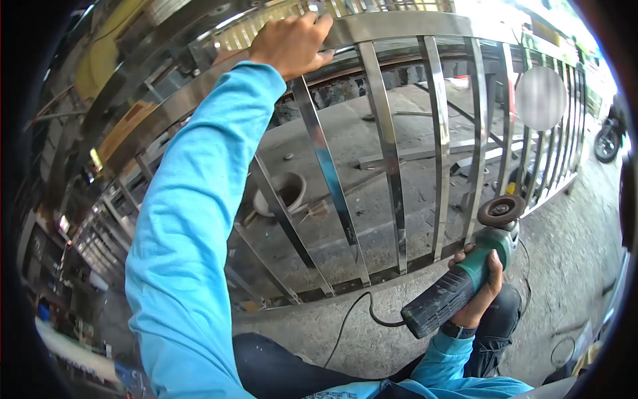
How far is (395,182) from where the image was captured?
40.4 cm

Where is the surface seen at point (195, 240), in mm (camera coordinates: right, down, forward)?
(-120, 38, 164)

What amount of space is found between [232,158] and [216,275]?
4.87 inches

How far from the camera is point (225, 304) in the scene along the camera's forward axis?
186 millimetres

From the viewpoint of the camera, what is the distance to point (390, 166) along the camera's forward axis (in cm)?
38.3

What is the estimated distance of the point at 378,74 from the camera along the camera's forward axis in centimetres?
28.2

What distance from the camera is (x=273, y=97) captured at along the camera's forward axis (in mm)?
209

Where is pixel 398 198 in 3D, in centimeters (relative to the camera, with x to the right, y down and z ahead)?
(16.4, -0.5, 42.7)

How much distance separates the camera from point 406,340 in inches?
22.75

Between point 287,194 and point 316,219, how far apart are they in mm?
210

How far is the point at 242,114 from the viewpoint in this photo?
0.602 ft

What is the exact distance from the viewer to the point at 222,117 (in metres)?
0.173

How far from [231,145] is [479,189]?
561 mm

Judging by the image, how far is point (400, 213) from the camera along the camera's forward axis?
0.457m

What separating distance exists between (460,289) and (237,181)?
31.8 cm

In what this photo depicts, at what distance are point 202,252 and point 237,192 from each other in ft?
0.268

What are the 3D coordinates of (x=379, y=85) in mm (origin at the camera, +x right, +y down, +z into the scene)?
(94, -191, 292)
